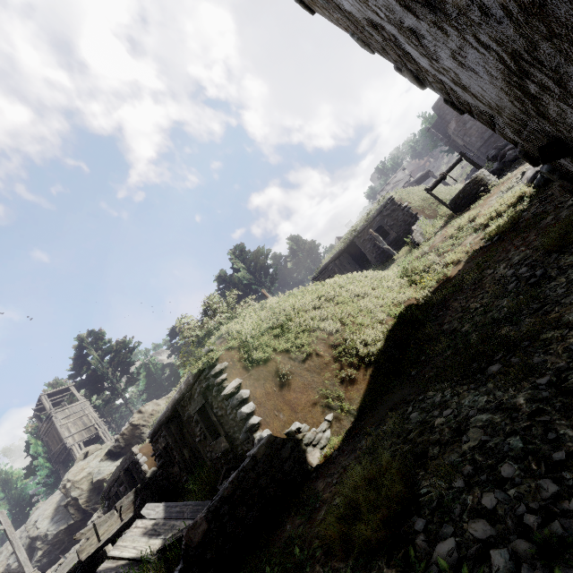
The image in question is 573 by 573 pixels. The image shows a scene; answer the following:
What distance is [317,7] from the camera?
5324mm

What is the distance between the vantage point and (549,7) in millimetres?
1086

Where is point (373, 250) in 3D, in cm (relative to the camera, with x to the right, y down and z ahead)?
(560, -233, 1838)

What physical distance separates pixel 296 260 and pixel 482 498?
190ft

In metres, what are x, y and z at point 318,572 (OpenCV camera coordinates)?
(0.31, 2.78, 2.79)

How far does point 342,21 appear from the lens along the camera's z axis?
15.8 feet

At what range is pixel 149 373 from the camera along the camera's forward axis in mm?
43000

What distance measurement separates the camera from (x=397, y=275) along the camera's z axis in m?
10.7

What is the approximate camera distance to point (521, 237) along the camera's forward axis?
21.4 ft

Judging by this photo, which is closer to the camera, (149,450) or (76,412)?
(149,450)

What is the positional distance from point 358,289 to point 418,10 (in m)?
7.41

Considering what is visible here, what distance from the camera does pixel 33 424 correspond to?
112 feet

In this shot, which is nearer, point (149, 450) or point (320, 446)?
point (320, 446)

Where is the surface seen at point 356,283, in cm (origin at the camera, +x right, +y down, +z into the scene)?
(233, -10, 951)

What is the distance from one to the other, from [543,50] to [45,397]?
3826 centimetres

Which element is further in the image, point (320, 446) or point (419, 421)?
point (320, 446)

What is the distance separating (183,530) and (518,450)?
513cm

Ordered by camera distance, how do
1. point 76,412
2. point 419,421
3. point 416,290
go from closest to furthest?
point 419,421
point 416,290
point 76,412

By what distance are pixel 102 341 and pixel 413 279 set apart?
131 ft

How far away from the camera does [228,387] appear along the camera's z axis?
18.8 ft

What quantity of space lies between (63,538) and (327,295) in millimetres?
24958

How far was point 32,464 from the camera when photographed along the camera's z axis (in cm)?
3344

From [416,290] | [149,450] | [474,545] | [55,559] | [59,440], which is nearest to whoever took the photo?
[474,545]
